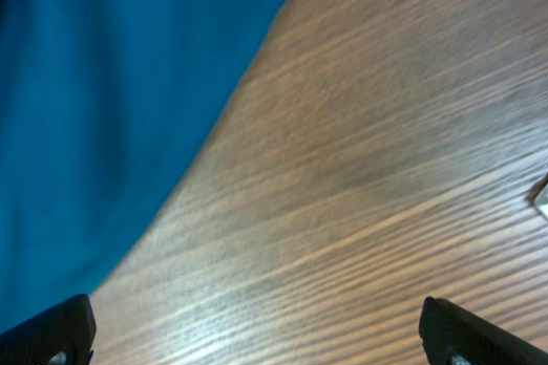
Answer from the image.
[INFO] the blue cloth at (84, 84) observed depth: 17.0 centimeters.
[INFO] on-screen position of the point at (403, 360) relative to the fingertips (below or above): Below.
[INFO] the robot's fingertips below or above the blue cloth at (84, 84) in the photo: Below.
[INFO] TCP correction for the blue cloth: 9.1 centimeters left and 4.8 centimeters up.
